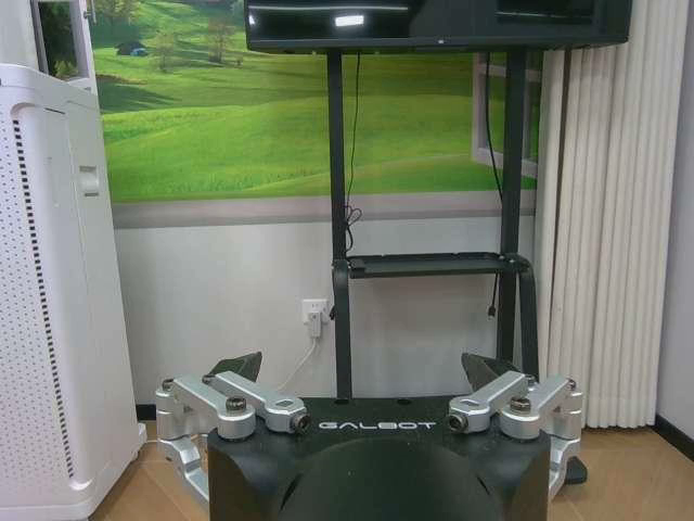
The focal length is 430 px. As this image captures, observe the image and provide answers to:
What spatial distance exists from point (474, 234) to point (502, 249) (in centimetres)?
12.3

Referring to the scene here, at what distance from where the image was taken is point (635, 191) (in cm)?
121.9

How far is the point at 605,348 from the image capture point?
4.288 feet

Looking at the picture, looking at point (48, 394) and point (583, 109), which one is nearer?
point (48, 394)

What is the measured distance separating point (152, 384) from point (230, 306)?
1.274 feet

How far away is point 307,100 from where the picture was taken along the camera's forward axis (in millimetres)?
1317

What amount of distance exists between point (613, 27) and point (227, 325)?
4.595 feet

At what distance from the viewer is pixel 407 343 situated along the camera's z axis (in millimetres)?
1467

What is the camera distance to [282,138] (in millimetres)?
1339

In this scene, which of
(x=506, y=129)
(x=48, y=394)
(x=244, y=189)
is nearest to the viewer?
(x=48, y=394)

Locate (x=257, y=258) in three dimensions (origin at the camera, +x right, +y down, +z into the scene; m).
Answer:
(-0.279, -0.018, 1.413)

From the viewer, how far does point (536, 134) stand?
132.1 centimetres

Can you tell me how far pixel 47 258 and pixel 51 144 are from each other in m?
0.243

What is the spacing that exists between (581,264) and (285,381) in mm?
1030

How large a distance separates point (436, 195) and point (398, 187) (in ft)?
0.415

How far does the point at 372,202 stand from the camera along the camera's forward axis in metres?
1.378

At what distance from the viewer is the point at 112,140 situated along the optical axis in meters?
1.339

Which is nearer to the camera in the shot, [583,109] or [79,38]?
[583,109]

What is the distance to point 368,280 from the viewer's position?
142.5cm

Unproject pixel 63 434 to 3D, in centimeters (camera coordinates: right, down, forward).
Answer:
(-63.0, 38.6, 95.6)

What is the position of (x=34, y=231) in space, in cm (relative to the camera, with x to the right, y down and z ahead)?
(-63.7, -6.8, 87.3)

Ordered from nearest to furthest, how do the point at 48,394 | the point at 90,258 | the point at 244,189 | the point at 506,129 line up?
the point at 48,394 < the point at 90,258 < the point at 506,129 < the point at 244,189

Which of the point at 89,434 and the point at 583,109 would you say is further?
the point at 583,109
